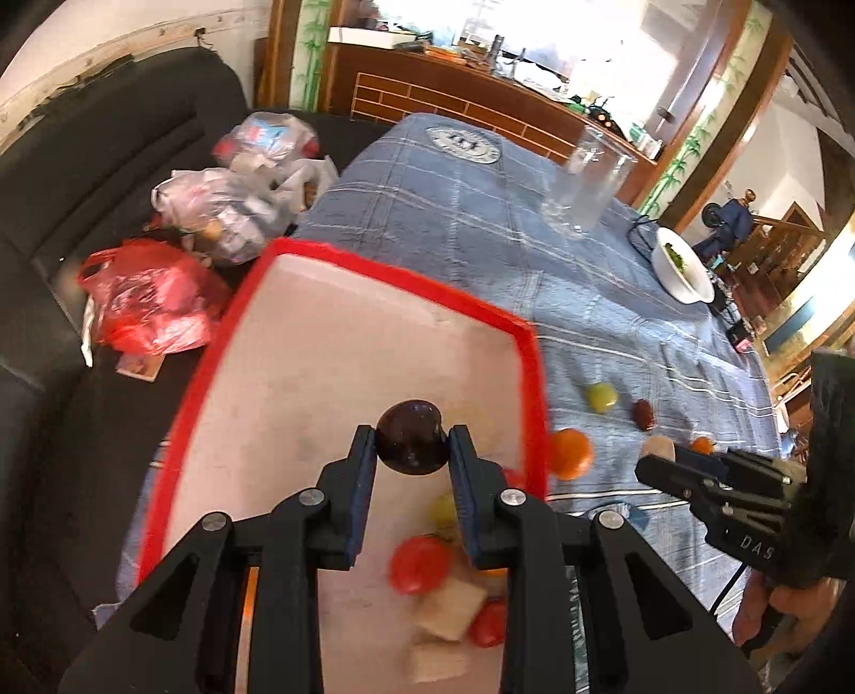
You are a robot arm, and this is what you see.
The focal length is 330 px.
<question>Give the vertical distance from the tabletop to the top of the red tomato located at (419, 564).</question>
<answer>1.2 in</answer>
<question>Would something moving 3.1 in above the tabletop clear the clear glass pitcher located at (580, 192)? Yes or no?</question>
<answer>no</answer>
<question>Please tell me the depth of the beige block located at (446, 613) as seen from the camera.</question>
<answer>5.0 in</answer>
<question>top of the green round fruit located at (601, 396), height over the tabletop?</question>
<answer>0.7 in</answer>
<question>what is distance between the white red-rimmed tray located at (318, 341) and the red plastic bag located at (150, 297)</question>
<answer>17.0 in</answer>
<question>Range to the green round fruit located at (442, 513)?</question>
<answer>6.2 in</answer>
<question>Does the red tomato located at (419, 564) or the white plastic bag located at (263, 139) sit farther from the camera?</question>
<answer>the white plastic bag</answer>
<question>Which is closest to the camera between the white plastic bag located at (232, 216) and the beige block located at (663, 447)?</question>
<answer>the beige block</answer>
